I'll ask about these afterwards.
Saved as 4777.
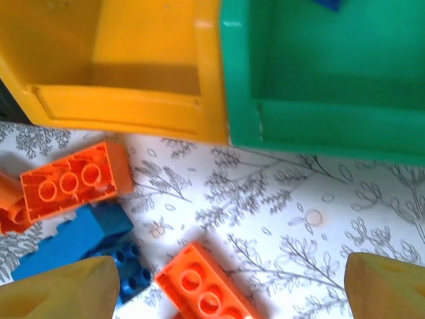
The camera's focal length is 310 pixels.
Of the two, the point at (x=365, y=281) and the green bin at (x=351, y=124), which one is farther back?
The more distant is the green bin at (x=351, y=124).

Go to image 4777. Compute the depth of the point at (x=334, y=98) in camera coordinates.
The depth is 17.0 centimetres.

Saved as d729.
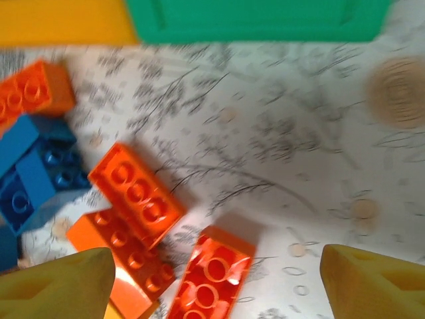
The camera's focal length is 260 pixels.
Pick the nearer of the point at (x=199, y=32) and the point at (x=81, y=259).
Looks like the point at (x=81, y=259).

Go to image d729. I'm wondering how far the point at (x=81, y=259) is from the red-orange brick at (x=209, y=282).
Roughly 7.9 centimetres in a straight line.

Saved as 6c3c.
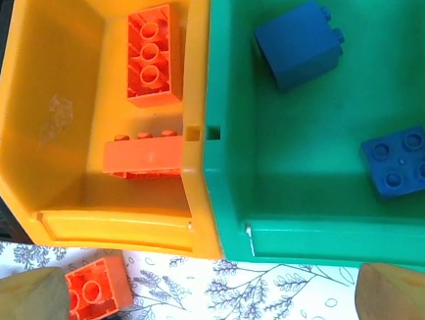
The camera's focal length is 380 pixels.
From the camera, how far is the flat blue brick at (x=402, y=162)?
Depth: 19.4 centimetres.

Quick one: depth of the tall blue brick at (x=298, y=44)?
Around 20.8 centimetres.

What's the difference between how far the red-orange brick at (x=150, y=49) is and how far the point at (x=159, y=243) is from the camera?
About 4.0 centimetres.

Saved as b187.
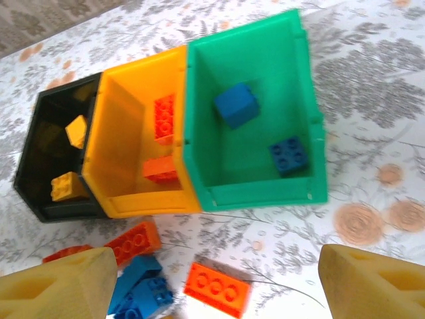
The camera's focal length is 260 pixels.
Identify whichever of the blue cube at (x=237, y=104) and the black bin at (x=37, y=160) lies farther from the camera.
The black bin is the farther one.

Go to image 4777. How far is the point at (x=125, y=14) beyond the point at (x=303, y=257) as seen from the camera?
Close to 3.6 centimetres.

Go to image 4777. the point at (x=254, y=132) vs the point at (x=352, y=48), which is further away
It's the point at (x=352, y=48).

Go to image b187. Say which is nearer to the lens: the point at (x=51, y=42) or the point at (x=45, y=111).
The point at (x=45, y=111), I think.

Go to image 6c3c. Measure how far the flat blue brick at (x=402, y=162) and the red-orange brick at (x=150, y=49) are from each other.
roughly 16.7 centimetres

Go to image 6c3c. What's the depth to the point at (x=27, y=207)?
21.6 centimetres, roughly.

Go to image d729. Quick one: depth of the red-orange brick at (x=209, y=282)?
About 13.9 centimetres.

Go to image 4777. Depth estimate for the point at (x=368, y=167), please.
Looks like 16.6 centimetres.

